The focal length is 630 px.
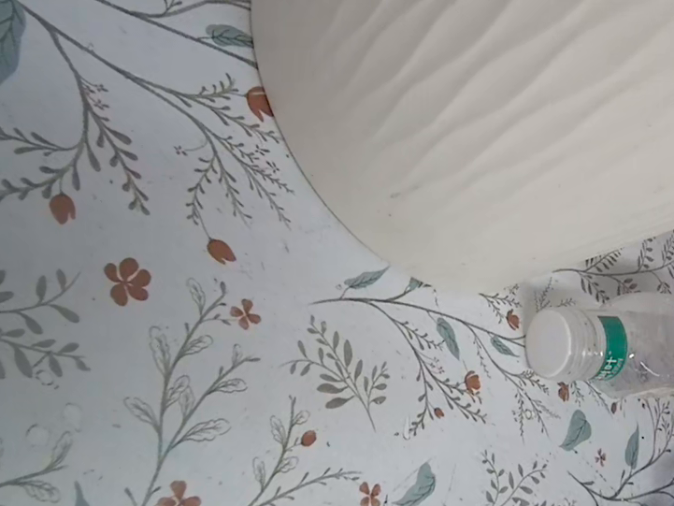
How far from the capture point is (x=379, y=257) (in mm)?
325

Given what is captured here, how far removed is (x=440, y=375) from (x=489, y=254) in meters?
0.07

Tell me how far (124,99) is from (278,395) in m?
0.12

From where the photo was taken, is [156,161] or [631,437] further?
[631,437]

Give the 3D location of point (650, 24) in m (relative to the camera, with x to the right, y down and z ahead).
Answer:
(0.088, -0.060, 0.175)

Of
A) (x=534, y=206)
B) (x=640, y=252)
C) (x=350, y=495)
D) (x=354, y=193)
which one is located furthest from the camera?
(x=640, y=252)

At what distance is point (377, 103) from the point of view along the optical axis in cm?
26.1

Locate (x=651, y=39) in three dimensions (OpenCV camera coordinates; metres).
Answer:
(0.090, -0.057, 0.177)

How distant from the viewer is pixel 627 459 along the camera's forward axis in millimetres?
379

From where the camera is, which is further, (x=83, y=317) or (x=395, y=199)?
(x=395, y=199)

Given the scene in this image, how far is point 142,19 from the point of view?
0.30 metres

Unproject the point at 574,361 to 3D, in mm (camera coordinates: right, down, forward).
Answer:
(131, 56, 329)

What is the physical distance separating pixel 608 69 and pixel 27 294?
0.668ft

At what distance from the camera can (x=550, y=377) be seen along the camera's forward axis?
342 millimetres

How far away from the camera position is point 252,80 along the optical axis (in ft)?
1.05

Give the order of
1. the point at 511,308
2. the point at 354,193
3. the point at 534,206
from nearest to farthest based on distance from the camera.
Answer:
the point at 534,206 < the point at 354,193 < the point at 511,308

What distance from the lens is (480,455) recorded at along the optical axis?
0.32 meters

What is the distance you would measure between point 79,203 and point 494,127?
153 mm

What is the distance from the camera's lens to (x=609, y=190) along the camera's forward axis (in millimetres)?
225

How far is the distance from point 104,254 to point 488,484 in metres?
0.20

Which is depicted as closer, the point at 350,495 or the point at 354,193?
the point at 350,495

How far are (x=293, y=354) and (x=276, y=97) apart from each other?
111 mm

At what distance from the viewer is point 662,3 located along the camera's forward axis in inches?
6.67
